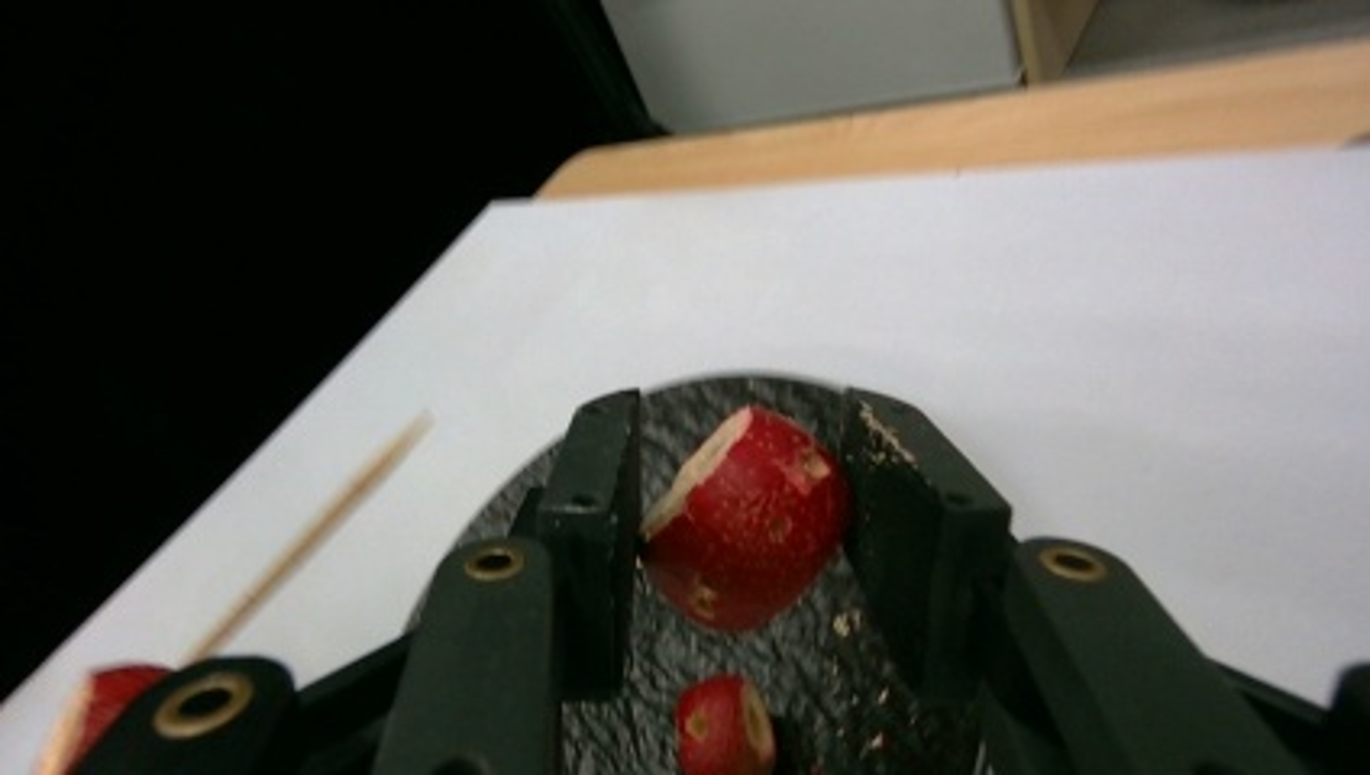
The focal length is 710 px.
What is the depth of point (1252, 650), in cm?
16.1
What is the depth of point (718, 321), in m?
0.34
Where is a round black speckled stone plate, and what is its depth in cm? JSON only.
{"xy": [857, 728], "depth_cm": 17.7}
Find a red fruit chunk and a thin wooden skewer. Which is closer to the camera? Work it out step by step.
Red fruit chunk: at (744, 527), depth ≈ 9.0 cm
Thin wooden skewer: at (386, 460), depth ≈ 41.1 cm
Depths: 9.0 < 41.1
Closer to the camera: red fruit chunk
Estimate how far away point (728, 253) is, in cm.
37.6
